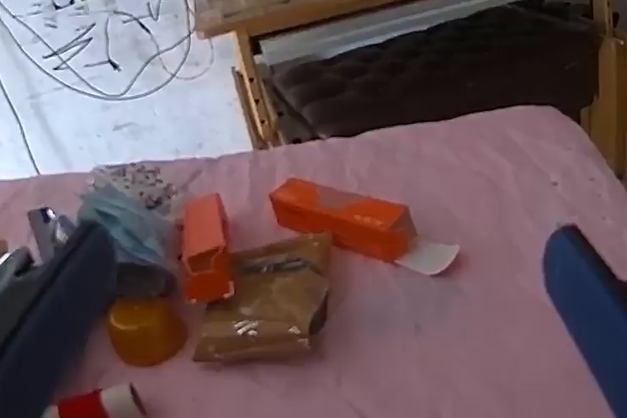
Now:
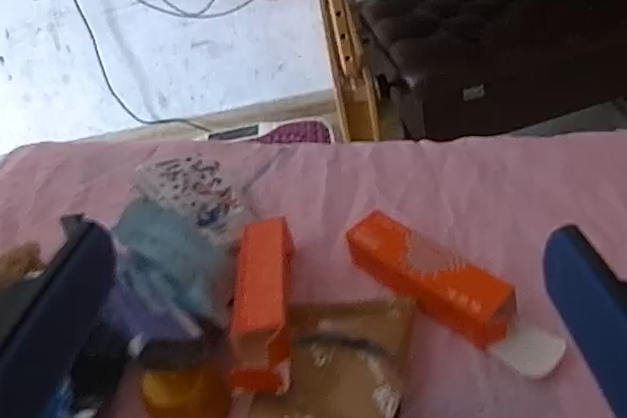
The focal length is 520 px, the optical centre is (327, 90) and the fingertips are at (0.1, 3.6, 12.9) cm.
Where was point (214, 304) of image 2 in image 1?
[166, 254]
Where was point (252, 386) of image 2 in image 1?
[203, 297]
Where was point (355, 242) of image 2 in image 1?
[277, 200]
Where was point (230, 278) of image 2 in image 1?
[177, 242]
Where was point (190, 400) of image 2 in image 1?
[151, 326]
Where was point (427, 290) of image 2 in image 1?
[338, 219]
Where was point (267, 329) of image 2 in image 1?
[211, 250]
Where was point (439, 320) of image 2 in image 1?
[354, 250]
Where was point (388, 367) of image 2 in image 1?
[313, 273]
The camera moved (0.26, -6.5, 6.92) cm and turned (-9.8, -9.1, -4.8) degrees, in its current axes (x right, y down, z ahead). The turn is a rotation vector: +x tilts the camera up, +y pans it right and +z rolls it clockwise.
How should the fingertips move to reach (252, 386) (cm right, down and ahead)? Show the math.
Match in image 1: (203, 297)
Lens distortion: too large to triangulate
Depth ≈ 18.0 cm
Right of the camera ≈ -2.9 cm
Down from the camera ≈ 11.7 cm
From the fingertips = (right, down, depth) - fingertips = (-2.9, 11.7, 18.0) - (0.1, 3.6, 12.9) = (-3.0, 8.1, 5.1) cm
If I closed now, would that point be between the fingertips? no
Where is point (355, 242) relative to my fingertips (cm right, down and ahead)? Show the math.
Match in image 1: (277, 200)
Lens distortion: small
Corrected for the turn = (277, 200) rotated by (9.8, 9.1, 4.8) degrees = (355, 108)
Disparity in y = 108 - 242 = -134 px
Pixels from centre = 108 - 90 = 18 px
Depth = (focal length * move down - pixels from centre * move ahead) / disparity = (520 * (-6.5) - 18 * 6.92) / (-134) = (-3380 - 124.56) / (-134) = -3504.56 / (-134) = 26.2 cm
Right of the camera ≈ 1.5 cm
Down from the camera ≈ 7.9 cm
From the fingertips = (right, down, depth) - fingertips = (1.5, 7.9, 26.2) - (0.1, 3.6, 12.9) = (1.4, 4.3, 13.3) cm
If I closed now, would that point be between the fingertips? no
